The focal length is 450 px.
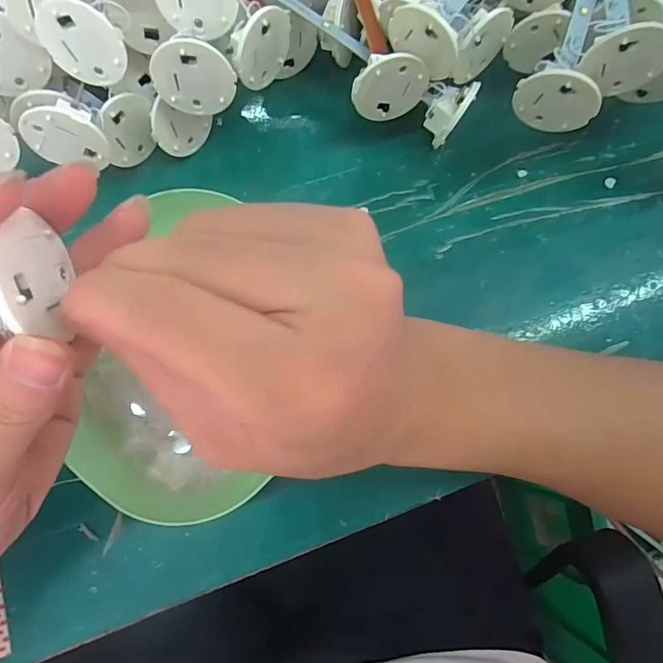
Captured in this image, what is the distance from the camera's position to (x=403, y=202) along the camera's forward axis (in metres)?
0.26

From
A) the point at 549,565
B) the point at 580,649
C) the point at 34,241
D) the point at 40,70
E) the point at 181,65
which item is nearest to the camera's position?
the point at 34,241

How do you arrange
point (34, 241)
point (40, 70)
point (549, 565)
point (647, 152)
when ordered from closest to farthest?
point (34, 241), point (40, 70), point (647, 152), point (549, 565)

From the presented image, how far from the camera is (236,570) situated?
217 mm

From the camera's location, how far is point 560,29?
0.765 ft

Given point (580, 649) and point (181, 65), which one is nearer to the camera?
point (181, 65)

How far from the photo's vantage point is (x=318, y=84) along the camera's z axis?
0.914ft

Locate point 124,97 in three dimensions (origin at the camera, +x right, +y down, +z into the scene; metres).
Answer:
(-0.106, -0.121, 0.232)

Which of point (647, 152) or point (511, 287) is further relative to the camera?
point (647, 152)

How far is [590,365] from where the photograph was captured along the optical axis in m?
0.18

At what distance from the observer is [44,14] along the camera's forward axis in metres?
0.20

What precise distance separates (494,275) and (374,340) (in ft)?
0.57

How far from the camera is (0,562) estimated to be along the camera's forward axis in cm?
21.2

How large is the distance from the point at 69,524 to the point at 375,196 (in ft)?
0.77

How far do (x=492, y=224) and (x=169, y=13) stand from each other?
0.659ft

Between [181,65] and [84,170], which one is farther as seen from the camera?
[181,65]

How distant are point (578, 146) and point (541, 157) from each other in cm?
2.6

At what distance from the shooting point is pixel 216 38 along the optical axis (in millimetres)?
229

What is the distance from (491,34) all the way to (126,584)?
0.33 meters

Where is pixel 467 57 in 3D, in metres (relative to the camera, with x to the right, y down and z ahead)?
(0.071, -0.144, 0.237)

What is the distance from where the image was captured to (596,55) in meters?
0.21

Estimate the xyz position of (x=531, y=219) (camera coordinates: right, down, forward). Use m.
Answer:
(0.118, -0.066, 0.265)

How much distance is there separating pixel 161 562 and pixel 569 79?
294 millimetres
